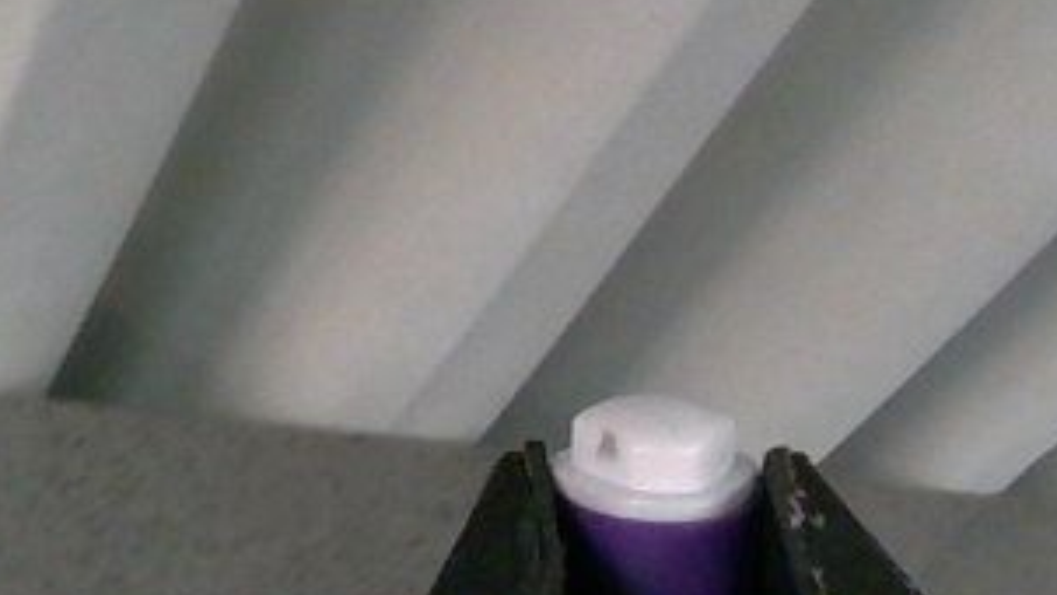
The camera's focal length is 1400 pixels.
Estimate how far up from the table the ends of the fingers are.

24.3 centimetres.

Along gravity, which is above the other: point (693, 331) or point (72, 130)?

Point (72, 130).

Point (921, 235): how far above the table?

13.3 centimetres.

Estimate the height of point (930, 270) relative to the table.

12.2 centimetres.

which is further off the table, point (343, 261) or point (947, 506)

Point (343, 261).

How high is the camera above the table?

30.3 centimetres.

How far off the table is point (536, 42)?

15.8 centimetres.

